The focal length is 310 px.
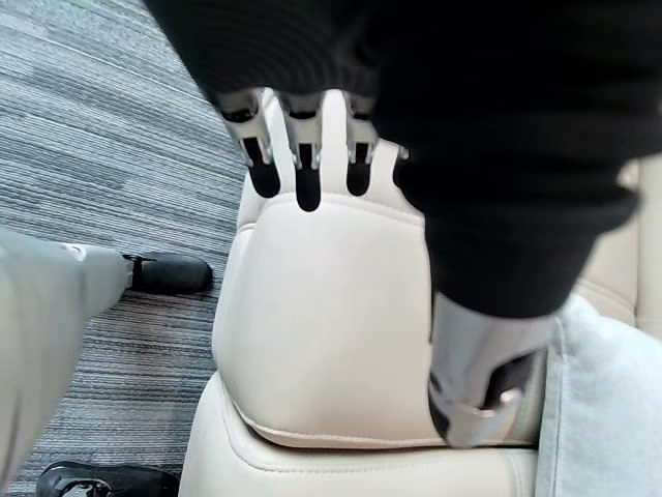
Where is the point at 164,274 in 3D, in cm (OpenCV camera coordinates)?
(-29.5, 3.0, 52.8)

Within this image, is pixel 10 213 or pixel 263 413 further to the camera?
pixel 10 213

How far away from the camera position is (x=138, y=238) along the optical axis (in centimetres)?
54.6

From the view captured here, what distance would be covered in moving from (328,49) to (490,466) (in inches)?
14.10

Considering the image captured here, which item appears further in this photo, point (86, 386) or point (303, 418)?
point (86, 386)

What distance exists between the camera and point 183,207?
574 millimetres

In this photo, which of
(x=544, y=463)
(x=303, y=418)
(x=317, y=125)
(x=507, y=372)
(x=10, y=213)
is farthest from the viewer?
(x=10, y=213)

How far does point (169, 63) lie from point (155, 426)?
0.659 m

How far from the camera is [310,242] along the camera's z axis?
255 millimetres

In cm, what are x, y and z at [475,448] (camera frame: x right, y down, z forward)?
(12.6, 17.8, 29.0)

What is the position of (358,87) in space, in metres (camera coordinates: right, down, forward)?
(0.004, -0.037, 0.067)

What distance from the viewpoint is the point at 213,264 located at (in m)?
0.588

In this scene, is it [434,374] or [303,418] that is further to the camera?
[303,418]

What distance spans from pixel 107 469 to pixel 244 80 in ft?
2.200

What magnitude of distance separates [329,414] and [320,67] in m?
0.226

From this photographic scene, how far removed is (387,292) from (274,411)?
0.126 metres

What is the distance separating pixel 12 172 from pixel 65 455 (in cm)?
45.5

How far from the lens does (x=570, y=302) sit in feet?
1.122

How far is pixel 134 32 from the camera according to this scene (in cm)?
57.5

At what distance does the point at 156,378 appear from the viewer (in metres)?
0.543

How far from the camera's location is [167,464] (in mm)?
539

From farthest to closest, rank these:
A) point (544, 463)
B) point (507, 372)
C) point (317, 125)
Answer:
point (544, 463) → point (317, 125) → point (507, 372)

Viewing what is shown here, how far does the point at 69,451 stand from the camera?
48.9 centimetres
